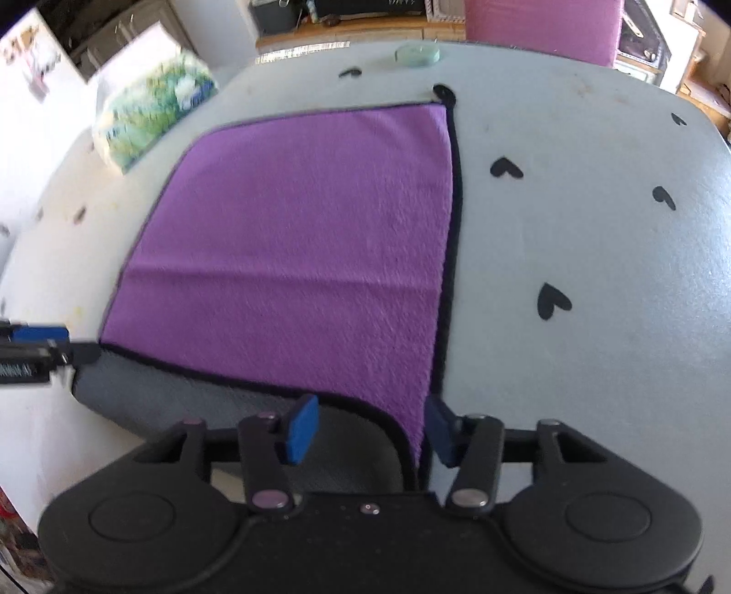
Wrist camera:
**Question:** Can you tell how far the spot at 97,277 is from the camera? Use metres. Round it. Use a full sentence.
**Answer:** Seen from the camera, the spot at 97,277 lies at a depth of 0.27 m.

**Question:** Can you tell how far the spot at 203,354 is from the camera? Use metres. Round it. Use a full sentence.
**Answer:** Seen from the camera, the spot at 203,354 lies at a depth of 0.21 m.

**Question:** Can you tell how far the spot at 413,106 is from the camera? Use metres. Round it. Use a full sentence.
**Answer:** Seen from the camera, the spot at 413,106 lies at a depth of 0.27 m.

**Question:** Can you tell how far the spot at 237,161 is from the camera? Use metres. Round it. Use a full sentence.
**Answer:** Seen from the camera, the spot at 237,161 lies at a depth of 0.28 m.

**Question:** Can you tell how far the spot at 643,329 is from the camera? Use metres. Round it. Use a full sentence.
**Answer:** Seen from the camera, the spot at 643,329 lies at a depth of 0.17 m.

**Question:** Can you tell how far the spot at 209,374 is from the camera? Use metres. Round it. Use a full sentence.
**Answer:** Seen from the camera, the spot at 209,374 lies at a depth of 0.20 m.

